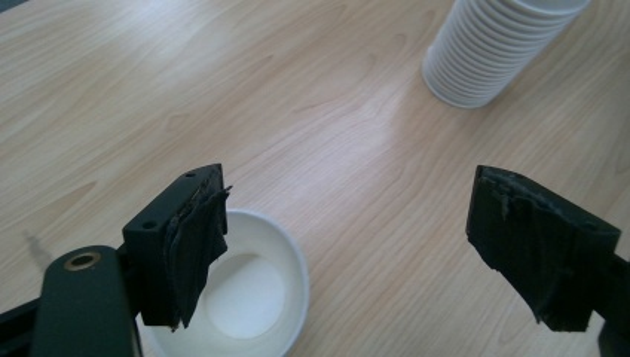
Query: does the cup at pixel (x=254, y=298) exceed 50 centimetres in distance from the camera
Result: nope
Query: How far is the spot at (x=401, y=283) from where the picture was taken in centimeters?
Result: 22.5
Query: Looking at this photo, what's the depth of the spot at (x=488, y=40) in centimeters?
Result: 22.4
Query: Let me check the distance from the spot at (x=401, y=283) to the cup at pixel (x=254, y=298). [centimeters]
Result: 10.2
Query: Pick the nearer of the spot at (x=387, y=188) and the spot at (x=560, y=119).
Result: spot at (x=387, y=188)
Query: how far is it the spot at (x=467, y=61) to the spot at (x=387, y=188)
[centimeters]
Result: 11.4
